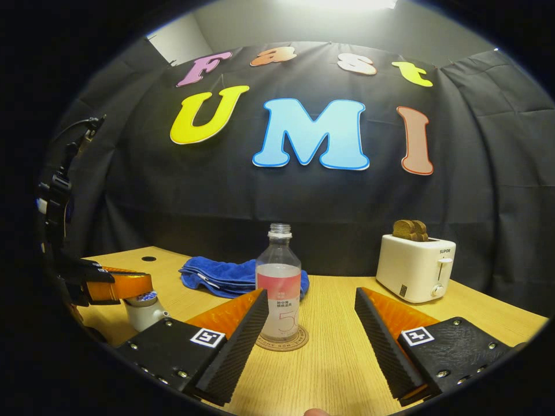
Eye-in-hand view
Q: What's the camera depth reading for the round coaster at (282, 345)? Use mm.
A: roughly 208 millimetres
Q: Depth check: is the white toaster at (415, 267) in front of the spot at pixel (280, 166) from the camera's point of view? Write 1 for yes and 0 for no.
A: 1
Q: Estimate the true distance between the round coaster at (282, 345) and the white toaster at (415, 267). Use mm.
A: roughly 311 millimetres
Q: From where this photo was taken, how far away is the spot at pixel (322, 301)? Use mm.
A: roughly 366 millimetres
Q: Find the depth of the spot at pixel (413, 251). Use mm.
A: roughly 307 millimetres
Q: Can you measure the spot at pixel (162, 182) to the spot at pixel (292, 86)? Use mm.
A: roughly 633 millimetres
